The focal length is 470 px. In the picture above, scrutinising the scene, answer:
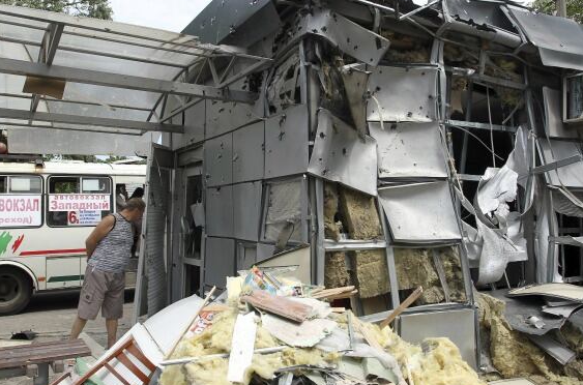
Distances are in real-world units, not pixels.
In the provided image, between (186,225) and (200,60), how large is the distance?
272cm

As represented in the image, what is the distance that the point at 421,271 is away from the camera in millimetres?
4331

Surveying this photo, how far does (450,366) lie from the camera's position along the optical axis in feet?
10.9

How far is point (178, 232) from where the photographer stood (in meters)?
7.11

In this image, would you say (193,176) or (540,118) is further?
(193,176)

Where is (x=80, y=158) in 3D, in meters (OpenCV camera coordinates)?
(-7.38, -1.18, 16.70)

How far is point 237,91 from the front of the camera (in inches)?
191

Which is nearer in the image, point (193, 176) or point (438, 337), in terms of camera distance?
point (438, 337)

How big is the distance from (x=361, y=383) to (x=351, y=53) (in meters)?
2.78

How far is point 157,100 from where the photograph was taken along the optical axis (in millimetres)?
6477

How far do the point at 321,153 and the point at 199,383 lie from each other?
217 centimetres

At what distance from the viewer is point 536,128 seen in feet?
18.2

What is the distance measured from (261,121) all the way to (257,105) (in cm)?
20

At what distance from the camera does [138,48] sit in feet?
15.0

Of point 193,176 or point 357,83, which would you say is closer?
point 357,83

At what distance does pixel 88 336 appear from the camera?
20.3 ft

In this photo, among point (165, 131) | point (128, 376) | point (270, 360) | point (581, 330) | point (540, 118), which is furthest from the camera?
point (165, 131)

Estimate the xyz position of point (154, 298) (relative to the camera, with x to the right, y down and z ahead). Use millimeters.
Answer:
(-1929, 1500, 6697)

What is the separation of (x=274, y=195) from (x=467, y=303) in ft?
6.97

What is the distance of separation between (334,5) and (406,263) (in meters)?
2.39

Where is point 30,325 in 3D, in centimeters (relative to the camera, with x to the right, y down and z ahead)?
(-428, 218, 786)

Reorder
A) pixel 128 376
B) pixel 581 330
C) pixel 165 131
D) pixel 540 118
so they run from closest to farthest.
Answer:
1. pixel 128 376
2. pixel 581 330
3. pixel 540 118
4. pixel 165 131

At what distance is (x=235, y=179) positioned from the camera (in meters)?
5.25
